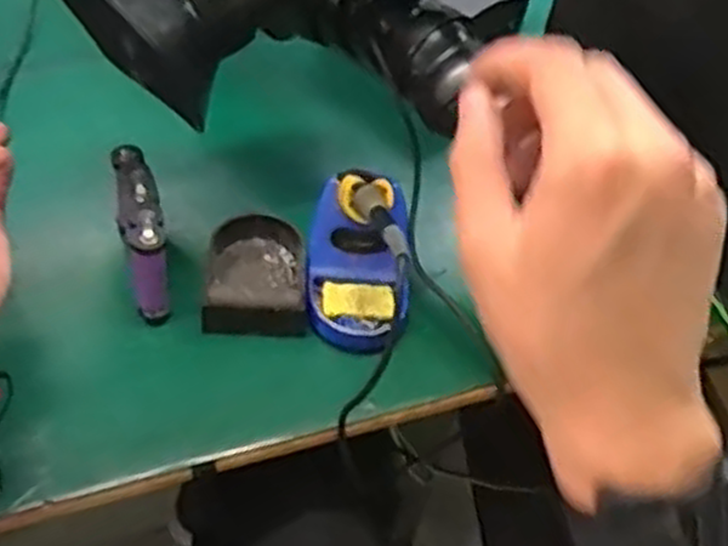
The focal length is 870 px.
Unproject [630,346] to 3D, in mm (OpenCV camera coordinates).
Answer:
(84, 23, 281)

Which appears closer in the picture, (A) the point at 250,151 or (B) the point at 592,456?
(B) the point at 592,456

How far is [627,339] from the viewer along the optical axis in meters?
0.281

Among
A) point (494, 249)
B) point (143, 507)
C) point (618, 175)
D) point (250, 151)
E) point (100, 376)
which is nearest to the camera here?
point (618, 175)

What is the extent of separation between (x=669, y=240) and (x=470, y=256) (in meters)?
0.065

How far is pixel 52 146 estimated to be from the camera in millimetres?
863

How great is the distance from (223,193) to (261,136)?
0.064 m

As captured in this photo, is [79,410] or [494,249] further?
[79,410]

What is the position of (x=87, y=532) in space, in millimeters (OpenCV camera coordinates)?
(-381, 358, 1191)

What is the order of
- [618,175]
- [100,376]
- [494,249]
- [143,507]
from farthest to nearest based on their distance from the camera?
1. [143,507]
2. [100,376]
3. [494,249]
4. [618,175]

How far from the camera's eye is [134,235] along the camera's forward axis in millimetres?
623

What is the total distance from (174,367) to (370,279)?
0.166 meters

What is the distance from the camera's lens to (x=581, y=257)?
275 millimetres

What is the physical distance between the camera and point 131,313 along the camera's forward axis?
65.9cm

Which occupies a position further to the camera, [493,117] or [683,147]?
[493,117]

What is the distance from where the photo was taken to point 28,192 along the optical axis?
0.843m

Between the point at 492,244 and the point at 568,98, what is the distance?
5.4 centimetres

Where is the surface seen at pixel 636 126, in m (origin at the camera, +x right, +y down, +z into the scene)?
(0.086, -0.046, 0.280)

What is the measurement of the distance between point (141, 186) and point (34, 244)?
193mm

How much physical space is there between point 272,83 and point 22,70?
11.39 inches

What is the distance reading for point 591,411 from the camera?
0.933 feet

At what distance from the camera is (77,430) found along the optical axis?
0.616 metres

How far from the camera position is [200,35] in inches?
24.56
